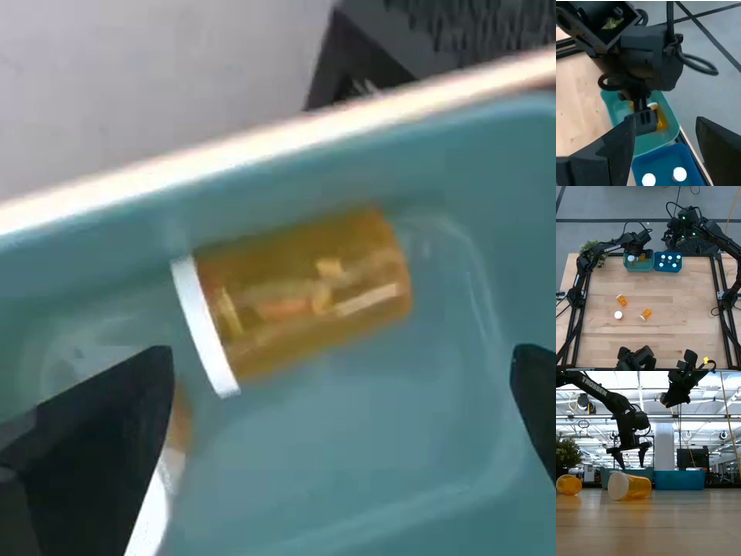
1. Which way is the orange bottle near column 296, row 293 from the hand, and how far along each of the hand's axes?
11 millimeters to the left / 0 millimeters up / 46 millimeters forward
